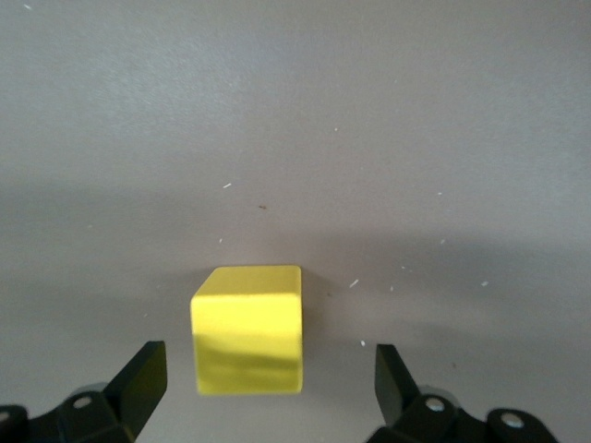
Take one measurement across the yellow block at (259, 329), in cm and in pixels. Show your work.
Actual size ≈ 4.9 cm
Endpoints: (191, 331), (302, 329)
Apparent size = sqrt((302 - 191)^2 + (331 - 329)^2) = 111 px
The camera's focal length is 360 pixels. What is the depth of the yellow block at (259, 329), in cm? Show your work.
Distance from the camera = focal length * actual size / apparent size = 360 * 4.9 / 111 = 15.9 cm
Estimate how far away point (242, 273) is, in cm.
19.2
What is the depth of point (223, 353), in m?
0.160
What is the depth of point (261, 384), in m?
0.161
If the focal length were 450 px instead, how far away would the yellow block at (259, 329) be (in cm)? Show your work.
Distance from the camera = focal length * actual size / apparent size = 450 * 4.9 / 111 = 19.9 cm
